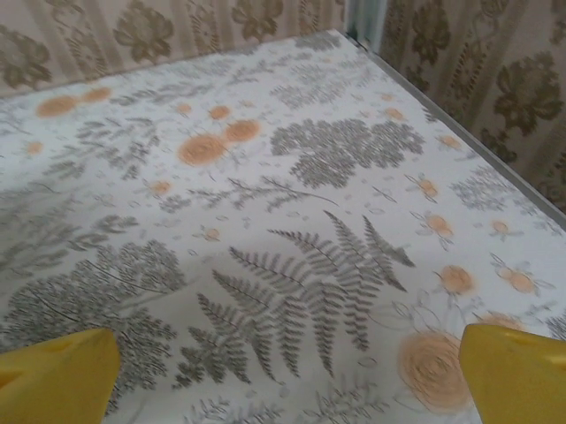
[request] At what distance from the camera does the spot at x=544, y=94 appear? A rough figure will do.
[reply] About 28 cm
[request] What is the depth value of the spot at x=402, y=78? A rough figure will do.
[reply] About 44 cm
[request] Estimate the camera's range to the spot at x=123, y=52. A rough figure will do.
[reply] About 41 cm
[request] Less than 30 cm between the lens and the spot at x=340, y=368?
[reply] Yes
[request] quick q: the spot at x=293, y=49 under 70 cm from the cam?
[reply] Yes
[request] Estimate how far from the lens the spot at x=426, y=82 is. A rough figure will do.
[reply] About 41 cm
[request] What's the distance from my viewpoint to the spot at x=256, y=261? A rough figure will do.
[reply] About 22 cm
